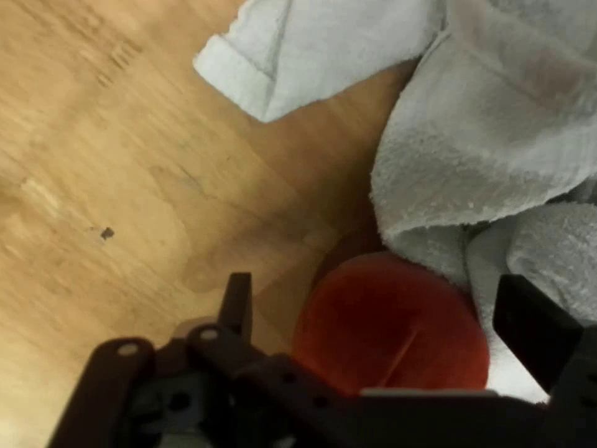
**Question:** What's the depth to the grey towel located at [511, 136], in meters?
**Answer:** roughly 0.140 meters

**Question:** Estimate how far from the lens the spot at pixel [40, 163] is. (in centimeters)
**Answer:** roughly 18.9 centimeters

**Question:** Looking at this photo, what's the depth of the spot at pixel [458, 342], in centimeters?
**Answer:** roughly 16.8 centimeters

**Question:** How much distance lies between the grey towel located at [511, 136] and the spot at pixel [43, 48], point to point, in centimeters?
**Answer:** roughly 16.9 centimeters

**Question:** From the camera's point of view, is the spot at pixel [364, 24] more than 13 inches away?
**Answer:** no

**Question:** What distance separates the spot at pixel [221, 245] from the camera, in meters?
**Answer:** roughly 0.209 meters

